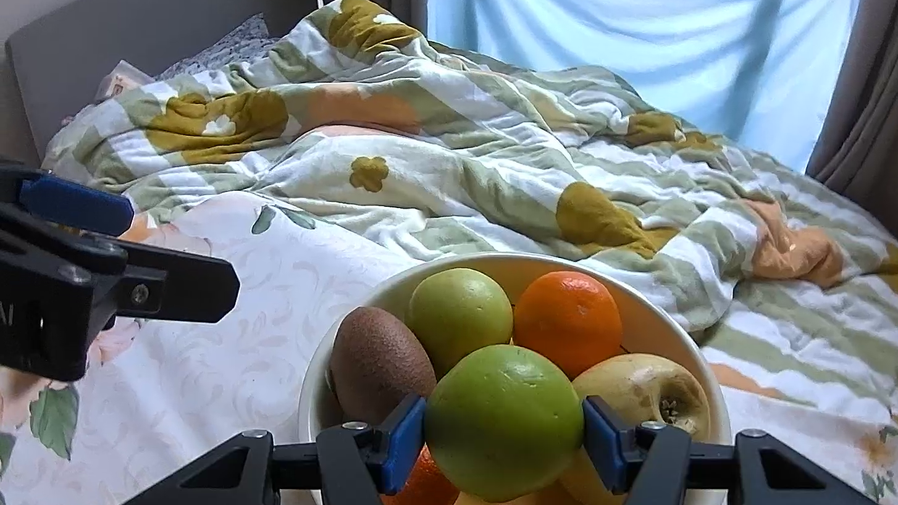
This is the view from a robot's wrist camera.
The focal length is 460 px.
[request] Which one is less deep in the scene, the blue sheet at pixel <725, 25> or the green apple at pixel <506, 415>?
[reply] green apple
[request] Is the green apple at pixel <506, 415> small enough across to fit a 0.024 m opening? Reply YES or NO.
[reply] NO.
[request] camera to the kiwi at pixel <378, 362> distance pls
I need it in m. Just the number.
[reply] 0.181
